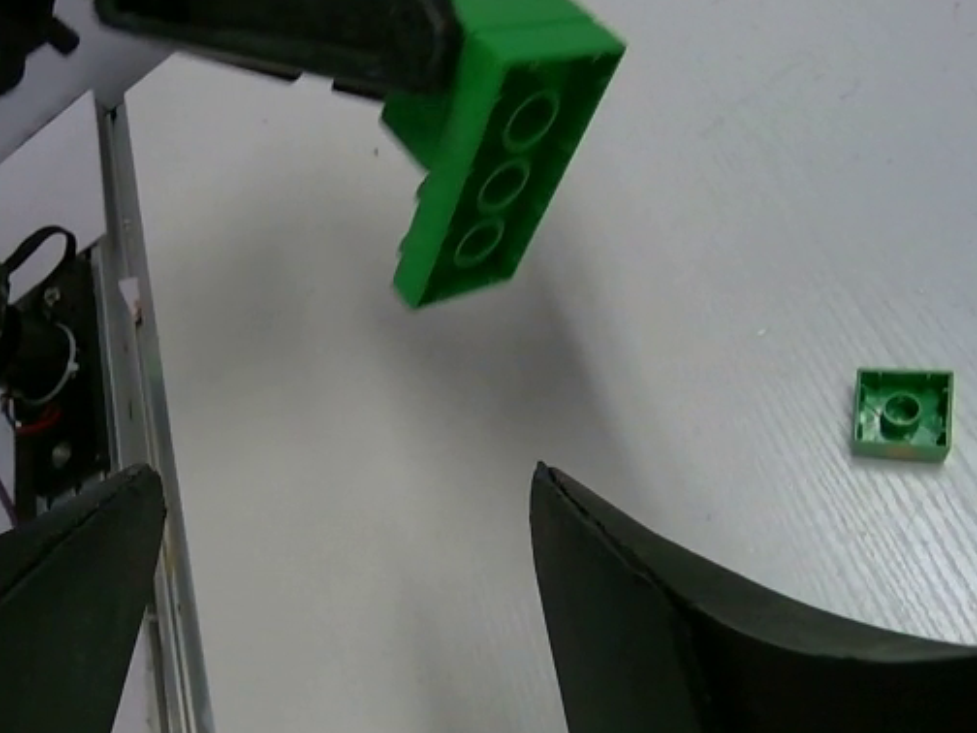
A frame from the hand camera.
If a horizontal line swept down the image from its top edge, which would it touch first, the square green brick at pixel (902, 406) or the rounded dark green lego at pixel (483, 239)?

the rounded dark green lego

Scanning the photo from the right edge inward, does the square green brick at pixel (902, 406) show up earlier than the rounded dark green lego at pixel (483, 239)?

yes

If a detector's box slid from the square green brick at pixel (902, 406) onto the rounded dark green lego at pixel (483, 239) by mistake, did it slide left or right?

left

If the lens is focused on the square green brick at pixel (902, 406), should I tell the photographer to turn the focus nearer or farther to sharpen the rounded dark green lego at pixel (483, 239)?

nearer

